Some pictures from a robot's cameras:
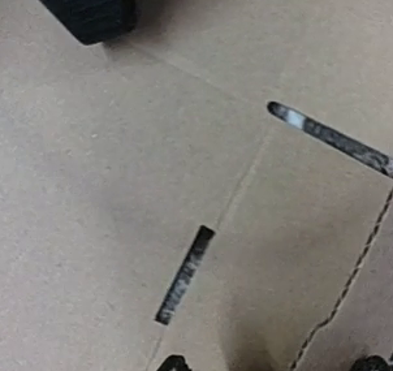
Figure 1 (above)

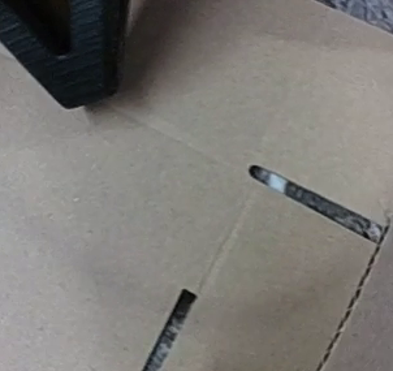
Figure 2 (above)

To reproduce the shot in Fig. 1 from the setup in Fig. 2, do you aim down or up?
down
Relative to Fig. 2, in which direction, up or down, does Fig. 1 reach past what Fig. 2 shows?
down
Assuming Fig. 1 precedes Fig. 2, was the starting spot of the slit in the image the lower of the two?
no
